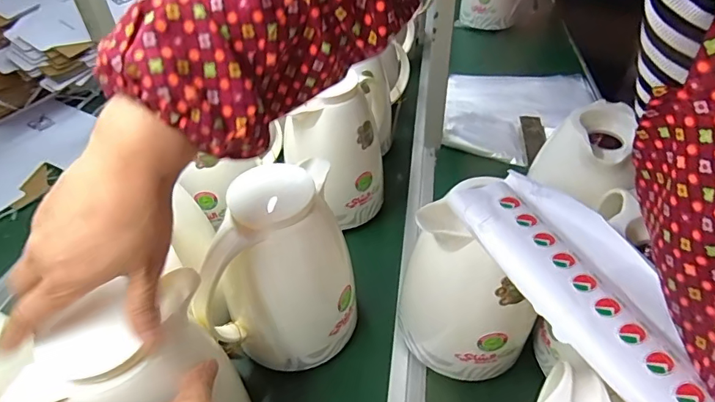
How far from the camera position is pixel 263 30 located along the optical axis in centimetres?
27.9

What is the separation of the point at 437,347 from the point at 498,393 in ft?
0.258

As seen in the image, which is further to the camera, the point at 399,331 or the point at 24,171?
the point at 24,171

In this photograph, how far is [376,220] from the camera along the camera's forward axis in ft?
2.317

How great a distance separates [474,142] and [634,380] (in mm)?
581

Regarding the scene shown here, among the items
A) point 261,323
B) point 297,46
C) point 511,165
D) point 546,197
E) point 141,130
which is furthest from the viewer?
point 511,165

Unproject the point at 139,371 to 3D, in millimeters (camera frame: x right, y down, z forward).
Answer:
(-154, 121, 324)

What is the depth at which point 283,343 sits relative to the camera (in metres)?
0.503

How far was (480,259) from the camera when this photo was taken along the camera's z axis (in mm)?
477

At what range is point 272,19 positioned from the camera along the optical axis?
0.279 metres

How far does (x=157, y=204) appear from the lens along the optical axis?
29.6 centimetres

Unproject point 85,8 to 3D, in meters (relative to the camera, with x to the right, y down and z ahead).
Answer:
(-0.482, -0.341, 0.813)

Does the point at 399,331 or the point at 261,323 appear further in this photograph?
the point at 399,331

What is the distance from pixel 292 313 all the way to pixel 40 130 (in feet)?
2.660

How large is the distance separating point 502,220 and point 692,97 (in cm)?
16.5

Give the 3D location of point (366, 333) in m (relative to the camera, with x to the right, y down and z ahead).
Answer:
(0.012, 0.162, 0.558)

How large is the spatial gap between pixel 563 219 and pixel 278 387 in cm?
35.5

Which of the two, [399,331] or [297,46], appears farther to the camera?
[399,331]

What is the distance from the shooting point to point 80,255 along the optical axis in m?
0.285

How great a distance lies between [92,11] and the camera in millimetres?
823

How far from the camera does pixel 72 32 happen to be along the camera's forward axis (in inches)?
36.49

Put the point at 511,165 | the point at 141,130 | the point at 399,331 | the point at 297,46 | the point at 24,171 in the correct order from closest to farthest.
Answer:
the point at 141,130, the point at 297,46, the point at 399,331, the point at 511,165, the point at 24,171

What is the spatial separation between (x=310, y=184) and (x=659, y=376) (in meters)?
0.343
